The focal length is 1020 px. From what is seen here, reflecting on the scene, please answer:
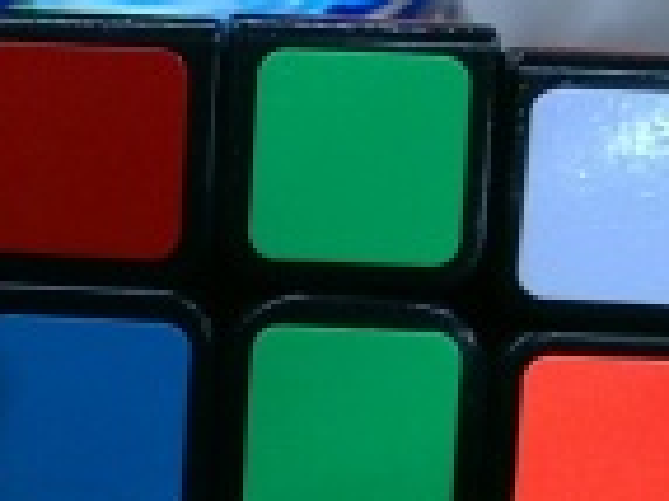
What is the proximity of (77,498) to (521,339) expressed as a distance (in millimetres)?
37

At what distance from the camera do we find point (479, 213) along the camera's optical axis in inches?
3.10

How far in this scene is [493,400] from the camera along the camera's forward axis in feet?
0.26

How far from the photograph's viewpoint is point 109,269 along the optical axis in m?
0.08

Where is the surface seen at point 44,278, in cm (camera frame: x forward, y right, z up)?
(7.7, -2.3, -0.2)

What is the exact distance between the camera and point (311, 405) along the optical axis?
7.9 centimetres

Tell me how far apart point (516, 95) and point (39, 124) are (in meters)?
0.04

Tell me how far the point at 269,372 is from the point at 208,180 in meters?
0.01

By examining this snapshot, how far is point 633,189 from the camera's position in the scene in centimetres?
7.9

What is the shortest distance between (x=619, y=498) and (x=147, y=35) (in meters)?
0.05

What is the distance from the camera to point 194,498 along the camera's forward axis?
7.9 centimetres

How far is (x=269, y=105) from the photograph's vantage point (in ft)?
0.25

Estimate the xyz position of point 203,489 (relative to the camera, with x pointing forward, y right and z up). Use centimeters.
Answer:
(7.9, -1.0, -1.9)

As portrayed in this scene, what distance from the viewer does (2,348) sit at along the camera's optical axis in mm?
77
